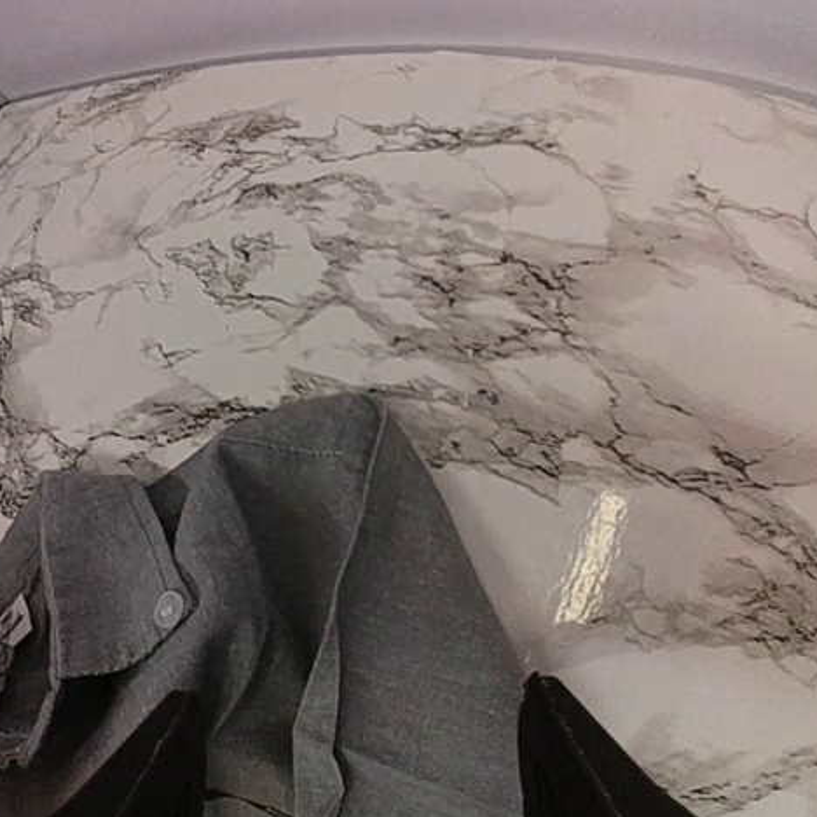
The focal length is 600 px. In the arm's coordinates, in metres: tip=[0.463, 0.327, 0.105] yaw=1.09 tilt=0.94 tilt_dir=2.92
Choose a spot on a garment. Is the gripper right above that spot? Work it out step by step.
Garment: at (252, 645)
Spot straight below the gripper: (441, 700)
Error right in the image ~ -0.052 m
Error up in the image ~ 0.017 m
Image right, in the arm's axes = (cos(yaw), sin(yaw)) = (cos(1.09), sin(1.09)) = (0.462, 0.887)
Image up, in the arm's axes = (-sin(yaw), cos(yaw)) = (-0.887, 0.462)
Move = error right * image right + error up * image up = -0.052 * (0.462, 0.887) + 0.017 * (-0.887, 0.462) = (-0.039, -0.038) m
Target = tip + move = (0.463, 0.327) + (-0.039, -0.038) = (0.424, 0.289) m
Length of the move = sqrt((-0.039)**2 + (-0.038)**2) = 0.054 m
Lined up (within 0.02 m)? 0.054 >= 0.02, so no
